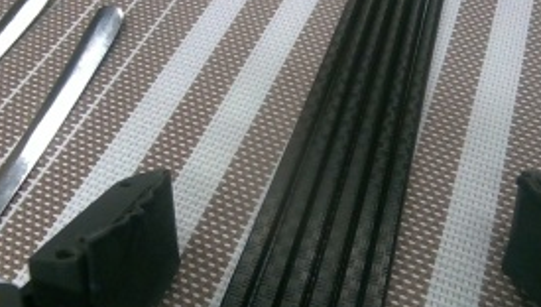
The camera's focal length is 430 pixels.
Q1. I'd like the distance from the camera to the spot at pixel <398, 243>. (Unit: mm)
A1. 101

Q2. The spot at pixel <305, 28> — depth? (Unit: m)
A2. 0.14

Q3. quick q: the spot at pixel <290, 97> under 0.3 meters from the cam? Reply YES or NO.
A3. YES

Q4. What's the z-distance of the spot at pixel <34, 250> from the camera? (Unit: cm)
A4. 11

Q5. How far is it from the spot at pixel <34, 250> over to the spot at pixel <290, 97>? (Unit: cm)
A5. 8

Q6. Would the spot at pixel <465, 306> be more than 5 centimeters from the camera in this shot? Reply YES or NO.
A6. YES

